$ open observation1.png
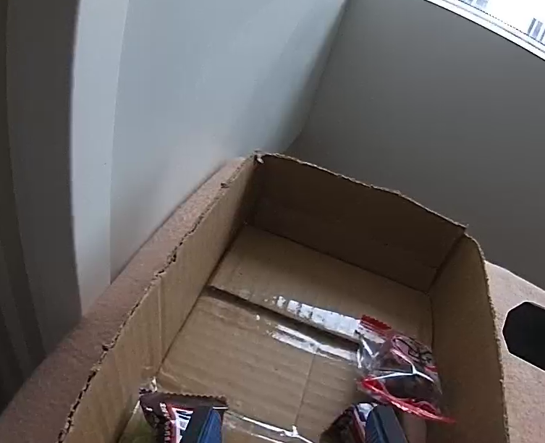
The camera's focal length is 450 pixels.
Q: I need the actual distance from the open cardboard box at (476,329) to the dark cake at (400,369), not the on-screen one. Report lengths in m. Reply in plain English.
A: They're about 0.056 m apart.
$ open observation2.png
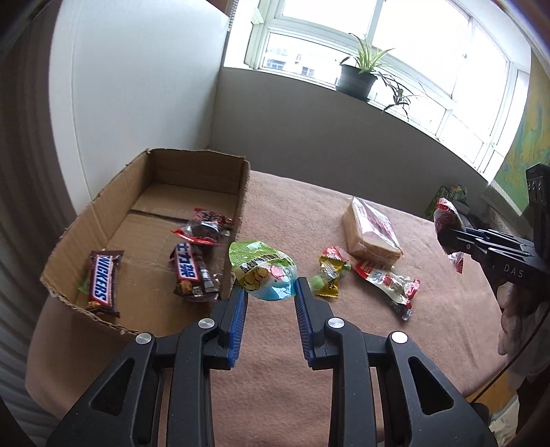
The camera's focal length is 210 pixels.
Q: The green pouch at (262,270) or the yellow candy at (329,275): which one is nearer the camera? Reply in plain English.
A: That would be the green pouch.
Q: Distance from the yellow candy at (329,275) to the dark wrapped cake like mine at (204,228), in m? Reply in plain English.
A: Approximately 0.142 m.
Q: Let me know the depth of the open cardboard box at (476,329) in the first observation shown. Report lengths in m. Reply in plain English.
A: It's 0.232 m away.
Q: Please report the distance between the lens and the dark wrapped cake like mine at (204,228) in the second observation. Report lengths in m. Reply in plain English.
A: Estimated at 0.212 m.
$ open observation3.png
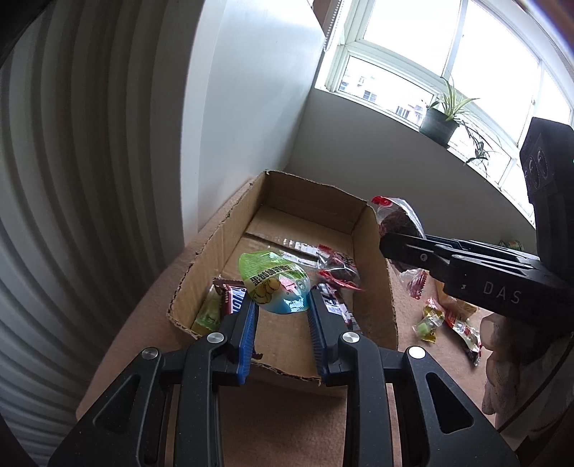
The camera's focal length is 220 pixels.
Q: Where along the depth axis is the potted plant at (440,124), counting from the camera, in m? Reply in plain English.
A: About 0.562 m from the camera.
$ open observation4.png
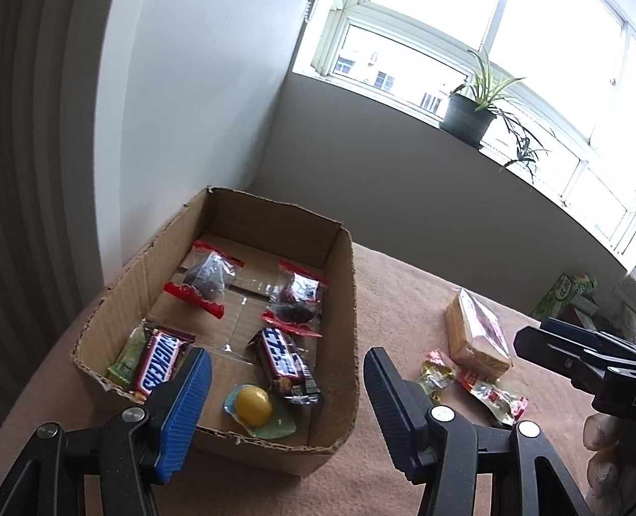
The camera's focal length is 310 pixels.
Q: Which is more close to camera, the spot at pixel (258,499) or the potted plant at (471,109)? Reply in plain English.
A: The nearer one is the spot at pixel (258,499).
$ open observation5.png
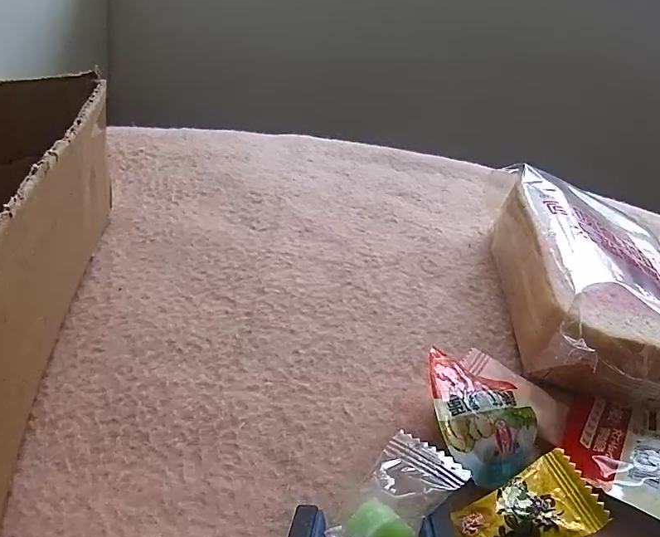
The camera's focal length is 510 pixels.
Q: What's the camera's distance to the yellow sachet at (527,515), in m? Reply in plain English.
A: Maybe 0.113 m.
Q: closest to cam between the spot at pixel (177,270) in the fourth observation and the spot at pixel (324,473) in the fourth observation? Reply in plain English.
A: I'd say the spot at pixel (324,473) in the fourth observation.
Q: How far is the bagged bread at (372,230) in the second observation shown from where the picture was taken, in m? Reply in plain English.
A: It's roughly 0.272 m from the lens.
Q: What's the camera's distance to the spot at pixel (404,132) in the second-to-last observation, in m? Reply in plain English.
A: It's 0.746 m away.
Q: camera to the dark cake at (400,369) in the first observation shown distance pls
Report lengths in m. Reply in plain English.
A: About 0.216 m.
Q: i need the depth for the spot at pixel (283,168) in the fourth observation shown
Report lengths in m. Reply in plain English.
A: Somewhere near 0.831 m.
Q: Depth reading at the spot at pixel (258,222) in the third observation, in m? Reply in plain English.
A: It's roughly 0.301 m from the lens.
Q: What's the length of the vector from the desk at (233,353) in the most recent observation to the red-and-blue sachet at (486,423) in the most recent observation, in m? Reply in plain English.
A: I'd say 0.080 m.
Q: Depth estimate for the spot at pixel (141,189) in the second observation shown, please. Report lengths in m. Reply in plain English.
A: Maybe 0.270 m.
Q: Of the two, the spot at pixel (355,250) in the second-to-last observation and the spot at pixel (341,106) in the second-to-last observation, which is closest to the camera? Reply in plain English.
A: It looks like the spot at pixel (355,250) in the second-to-last observation is nearer.
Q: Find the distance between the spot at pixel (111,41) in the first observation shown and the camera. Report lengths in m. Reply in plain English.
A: Roughly 0.170 m from the viewpoint.
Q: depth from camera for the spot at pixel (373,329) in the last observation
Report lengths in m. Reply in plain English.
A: It's roughly 0.176 m from the lens.
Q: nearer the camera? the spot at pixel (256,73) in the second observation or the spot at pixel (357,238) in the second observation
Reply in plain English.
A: Going with the spot at pixel (357,238) in the second observation.
